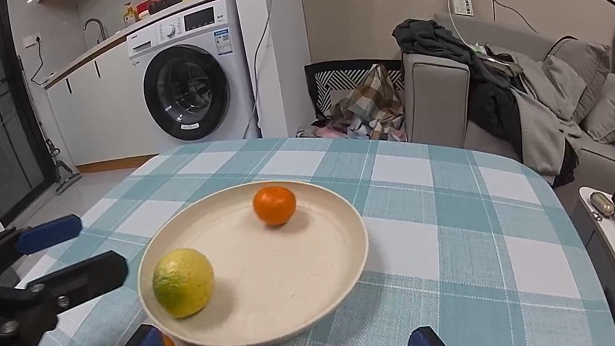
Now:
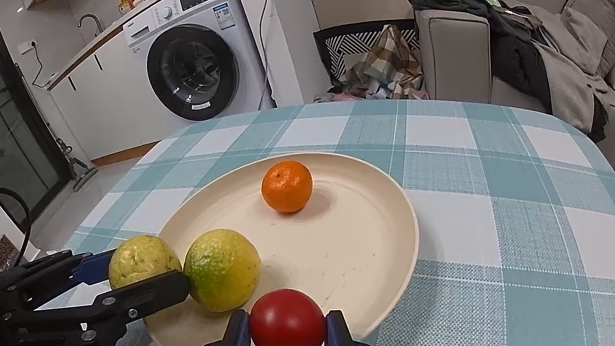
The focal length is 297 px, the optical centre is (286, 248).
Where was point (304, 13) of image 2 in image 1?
[298, 46]
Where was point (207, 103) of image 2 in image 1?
[196, 124]
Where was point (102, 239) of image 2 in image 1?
[96, 238]
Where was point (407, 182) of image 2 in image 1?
[367, 211]
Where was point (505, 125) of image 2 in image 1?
[464, 167]
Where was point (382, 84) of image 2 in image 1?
[364, 121]
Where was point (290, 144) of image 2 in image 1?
[272, 172]
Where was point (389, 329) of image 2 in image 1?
[340, 321]
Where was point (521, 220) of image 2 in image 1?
[462, 245]
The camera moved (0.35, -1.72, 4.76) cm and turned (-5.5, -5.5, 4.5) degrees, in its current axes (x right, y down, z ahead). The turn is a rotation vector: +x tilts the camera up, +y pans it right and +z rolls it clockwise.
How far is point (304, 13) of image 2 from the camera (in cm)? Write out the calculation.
Match in image 1: (298, 46)
Lens distortion: too large to triangulate
Estimated depth ≈ 105.2 cm
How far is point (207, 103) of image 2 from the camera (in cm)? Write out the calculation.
Match in image 1: (196, 124)
Lens distortion: too large to triangulate
Estimated depth ≈ 115.2 cm
